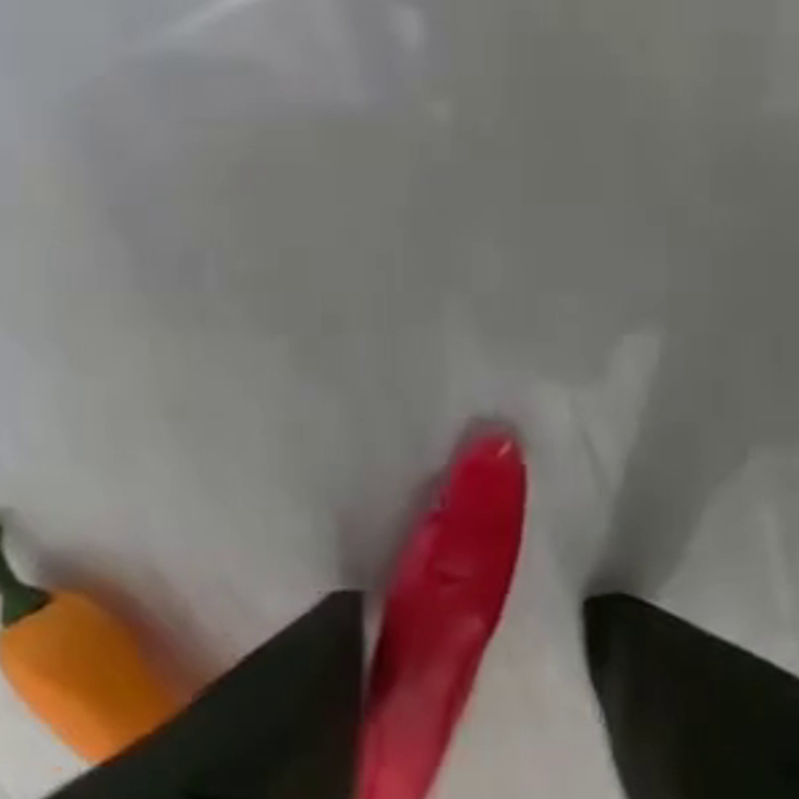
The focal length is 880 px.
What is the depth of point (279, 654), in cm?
8.4
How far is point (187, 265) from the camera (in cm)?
8.4
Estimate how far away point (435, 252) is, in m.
0.08
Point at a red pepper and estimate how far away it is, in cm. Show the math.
Pixel: (449, 630)
Opposite edges: (381, 619), (486, 646)
Apparent size = sqrt((486 - 381)**2 + (646 - 619)**2) = 108 px
Actual size ~ 1.2 cm
Depth = focal length * actual size / apparent size = 880 * 1.2 / 108 = 9.8 cm
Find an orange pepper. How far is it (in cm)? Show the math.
Pixel: (71, 668)
Opposite edges: (11, 684), (95, 600)
Apparent size = sqrt((95 - 11)**2 + (684 - 600)**2) = 119 px
Actual size ~ 1.4 cm
Depth = focal length * actual size / apparent size = 880 * 1.4 / 119 = 10.4 cm
